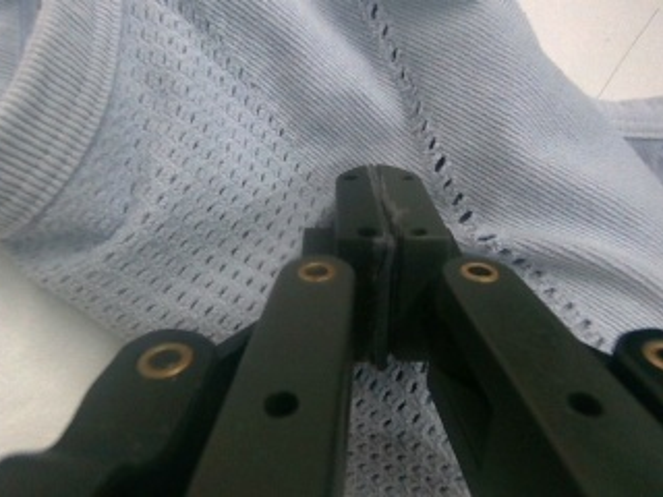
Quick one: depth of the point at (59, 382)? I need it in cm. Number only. 9.2
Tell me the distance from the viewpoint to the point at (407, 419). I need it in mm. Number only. 98
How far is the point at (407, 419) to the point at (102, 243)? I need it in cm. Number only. 7.4
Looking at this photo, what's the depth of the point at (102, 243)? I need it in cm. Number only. 9.2
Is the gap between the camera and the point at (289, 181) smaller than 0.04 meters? no
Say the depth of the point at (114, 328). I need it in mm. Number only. 92
